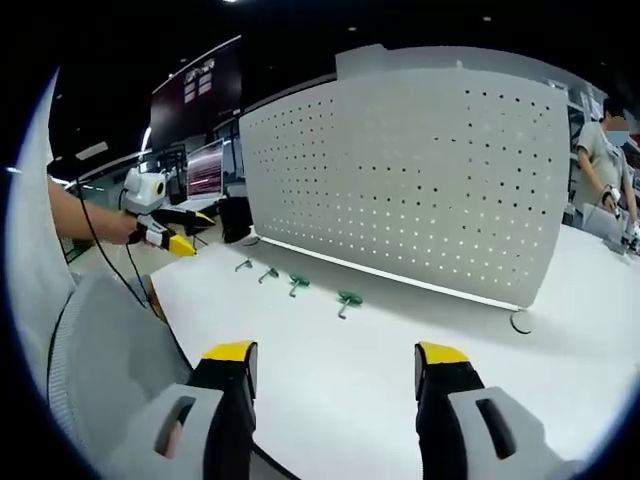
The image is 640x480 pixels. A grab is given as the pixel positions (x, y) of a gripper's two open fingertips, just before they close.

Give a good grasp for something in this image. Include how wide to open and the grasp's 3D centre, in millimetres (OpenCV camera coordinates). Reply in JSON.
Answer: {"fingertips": [[349, 290], [352, 313]], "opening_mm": 58, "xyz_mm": [32, 91, 342]}

